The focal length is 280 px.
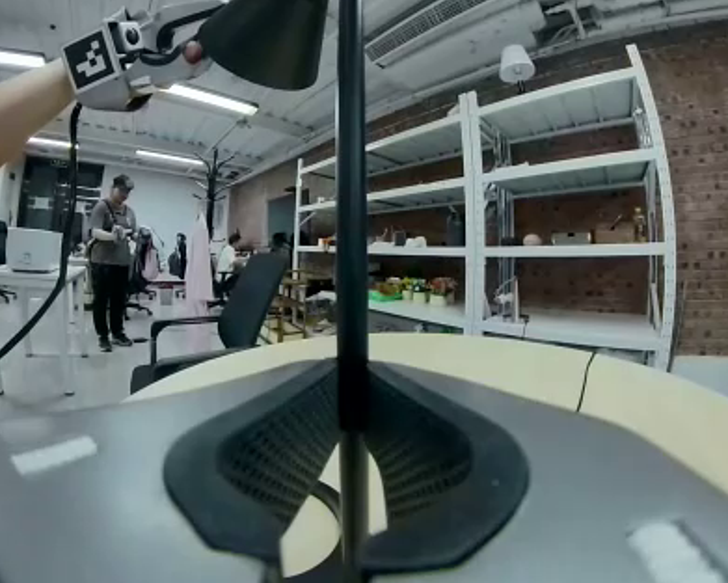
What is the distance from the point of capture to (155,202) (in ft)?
15.024

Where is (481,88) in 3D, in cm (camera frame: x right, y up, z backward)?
(99.9, 162.5, -184.2)

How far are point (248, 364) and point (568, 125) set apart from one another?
6.908 ft

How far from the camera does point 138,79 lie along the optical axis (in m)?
0.167

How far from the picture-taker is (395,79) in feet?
6.487

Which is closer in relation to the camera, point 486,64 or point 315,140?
point 486,64

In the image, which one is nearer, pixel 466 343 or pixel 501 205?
pixel 466 343

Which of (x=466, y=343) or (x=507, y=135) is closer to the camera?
(x=466, y=343)

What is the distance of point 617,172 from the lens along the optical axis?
1.074 m

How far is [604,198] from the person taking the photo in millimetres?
1378

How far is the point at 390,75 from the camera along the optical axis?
1.931 metres

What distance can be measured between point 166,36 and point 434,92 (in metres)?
2.572

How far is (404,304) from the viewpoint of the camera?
2023 millimetres

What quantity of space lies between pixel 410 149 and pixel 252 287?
1.669m

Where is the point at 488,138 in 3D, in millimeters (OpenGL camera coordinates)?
(895, 1036, -1694)

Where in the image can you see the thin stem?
[350,224]

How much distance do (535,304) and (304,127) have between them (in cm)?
369.0

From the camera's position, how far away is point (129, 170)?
13.916 ft
